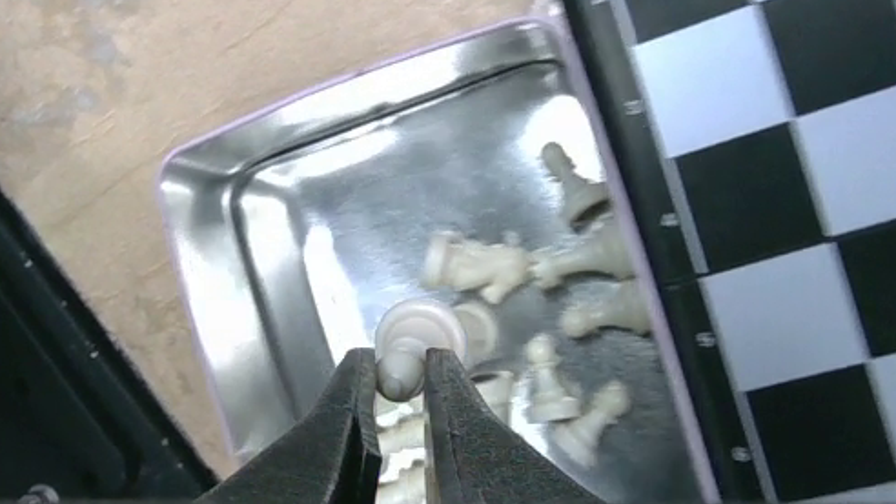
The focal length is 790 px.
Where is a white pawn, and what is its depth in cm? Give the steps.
Location: (574, 433)
Opposite edges: (565, 453), (627, 392)
Size in the image = sqrt((627 - 565)^2 + (453 - 392)^2) = 87 px
True size ≈ 2.5 cm
Distance = focal length * true size / size in the image = 790 * 2.5 / 87 = 22.7 cm
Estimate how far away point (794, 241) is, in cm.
20.2
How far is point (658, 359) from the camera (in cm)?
22.0
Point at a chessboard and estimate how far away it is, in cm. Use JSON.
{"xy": [864, 6], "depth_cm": 19.6}
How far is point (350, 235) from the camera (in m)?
0.25
